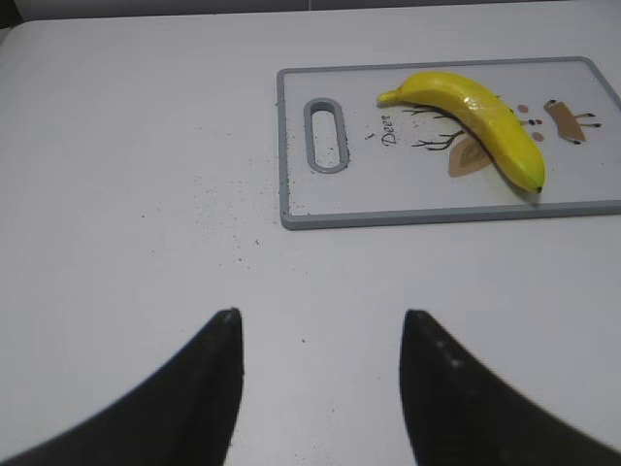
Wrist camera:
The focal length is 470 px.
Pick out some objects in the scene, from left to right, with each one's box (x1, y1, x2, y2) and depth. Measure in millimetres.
gray cutting board: [278, 57, 621, 229], 449 mm
yellow banana: [378, 72, 545, 192], 450 mm

